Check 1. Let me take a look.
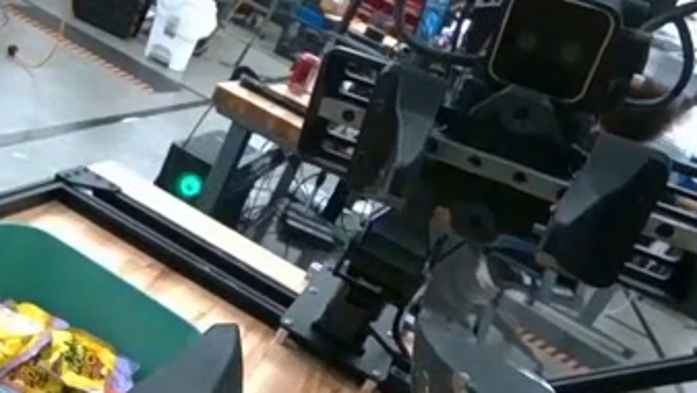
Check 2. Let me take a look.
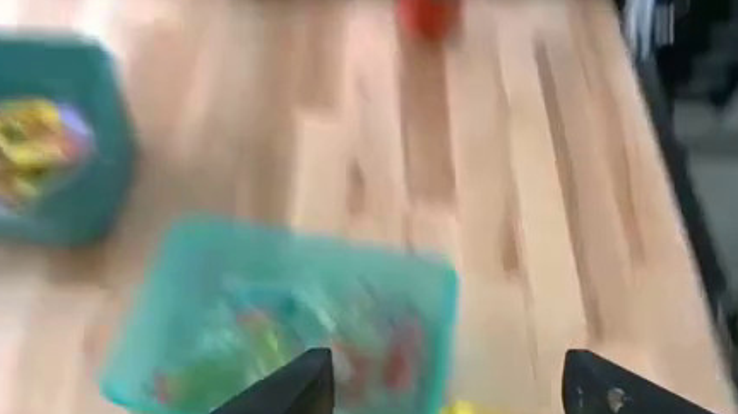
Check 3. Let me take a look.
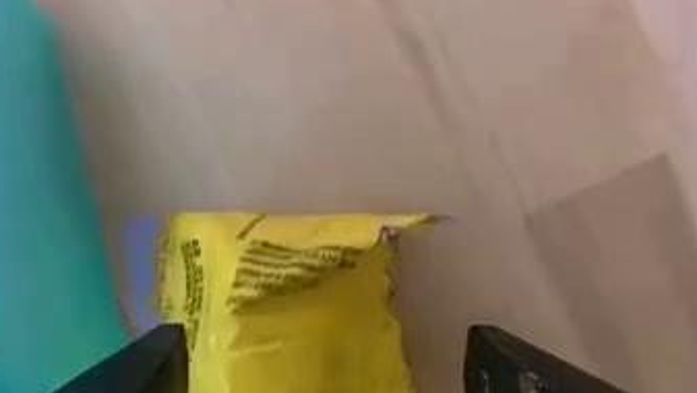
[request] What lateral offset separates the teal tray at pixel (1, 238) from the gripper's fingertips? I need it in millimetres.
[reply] Left by 52 mm.
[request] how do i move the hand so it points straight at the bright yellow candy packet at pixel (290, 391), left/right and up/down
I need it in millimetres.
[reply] Left by 7 mm / down by 8 mm.
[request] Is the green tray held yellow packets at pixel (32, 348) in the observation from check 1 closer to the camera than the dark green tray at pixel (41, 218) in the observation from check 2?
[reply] No.
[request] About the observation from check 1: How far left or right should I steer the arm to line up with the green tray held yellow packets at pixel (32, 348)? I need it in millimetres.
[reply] Left by 186 mm.
